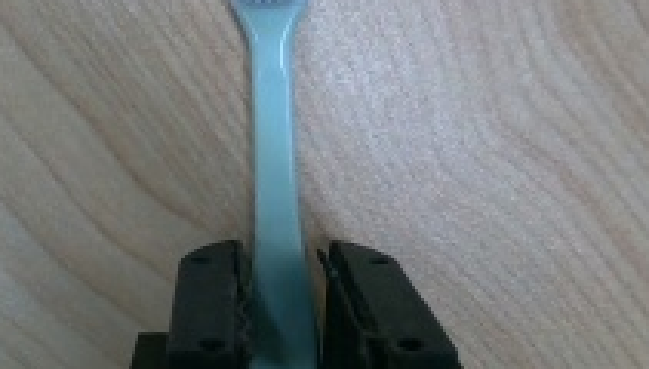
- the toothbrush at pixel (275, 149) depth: 4.2 inches.
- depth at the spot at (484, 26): 4.4 inches.
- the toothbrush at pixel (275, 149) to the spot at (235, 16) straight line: 0.8 inches.
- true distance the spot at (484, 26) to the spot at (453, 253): 1.5 inches.
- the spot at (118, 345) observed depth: 4.3 inches.
